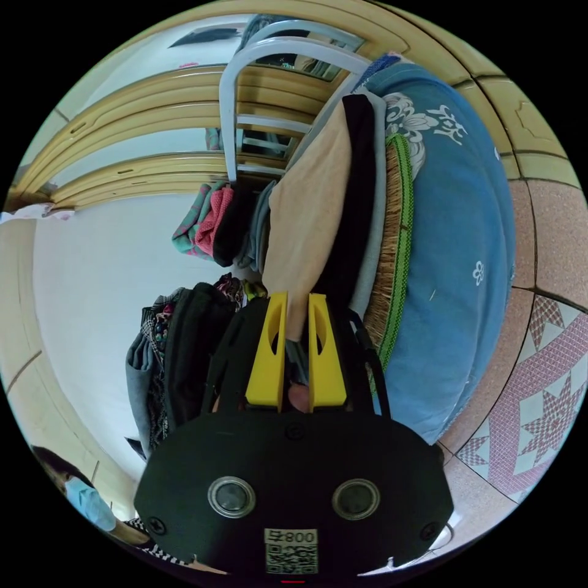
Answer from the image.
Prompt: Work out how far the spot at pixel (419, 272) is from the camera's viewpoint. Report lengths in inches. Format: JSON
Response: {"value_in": 6.0}

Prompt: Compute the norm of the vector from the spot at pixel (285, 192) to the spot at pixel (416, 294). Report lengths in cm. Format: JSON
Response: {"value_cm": 33.1}

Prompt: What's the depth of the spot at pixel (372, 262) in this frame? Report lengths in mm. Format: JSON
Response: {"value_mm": 193}

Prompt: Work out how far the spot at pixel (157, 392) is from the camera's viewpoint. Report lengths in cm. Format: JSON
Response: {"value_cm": 21.5}

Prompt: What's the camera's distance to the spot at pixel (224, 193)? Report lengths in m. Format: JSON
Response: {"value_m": 0.619}

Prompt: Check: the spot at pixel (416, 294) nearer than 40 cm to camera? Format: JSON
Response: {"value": true}

